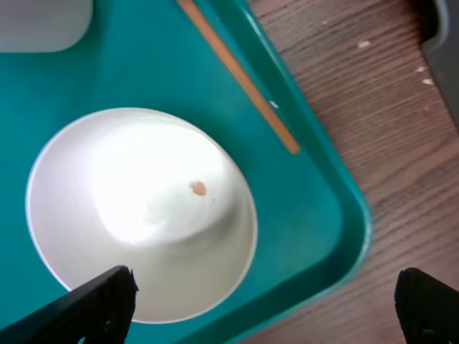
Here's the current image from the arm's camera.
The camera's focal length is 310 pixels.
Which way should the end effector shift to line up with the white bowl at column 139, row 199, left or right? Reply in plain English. Hmm, left.
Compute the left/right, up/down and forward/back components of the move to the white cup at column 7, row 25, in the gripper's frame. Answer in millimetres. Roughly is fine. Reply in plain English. Measured from the fingertips in the gripper's own frame, the white cup at column 7, row 25 lies 103 millimetres to the left, 73 millimetres up and 63 millimetres forward.
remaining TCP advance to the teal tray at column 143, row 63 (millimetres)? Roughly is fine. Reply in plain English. The teal tray at column 143, row 63: 122 millimetres.
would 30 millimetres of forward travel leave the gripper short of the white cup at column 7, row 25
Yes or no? Yes
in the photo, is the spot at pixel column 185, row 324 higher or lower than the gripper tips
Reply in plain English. The spot at pixel column 185, row 324 is lower in the photo.
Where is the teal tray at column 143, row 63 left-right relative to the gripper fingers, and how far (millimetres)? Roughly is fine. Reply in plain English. Roughly 73 millimetres to the left.
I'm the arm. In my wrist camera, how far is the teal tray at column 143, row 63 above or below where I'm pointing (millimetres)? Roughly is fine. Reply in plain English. 53 millimetres up in the tool frame.
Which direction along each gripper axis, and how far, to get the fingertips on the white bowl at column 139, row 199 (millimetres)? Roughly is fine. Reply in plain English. Move the gripper 83 millimetres to the left, 30 millimetres down and 103 millimetres forward.
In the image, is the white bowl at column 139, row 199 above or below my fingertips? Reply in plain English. The white bowl at column 139, row 199 appears above the fingertips in the image.
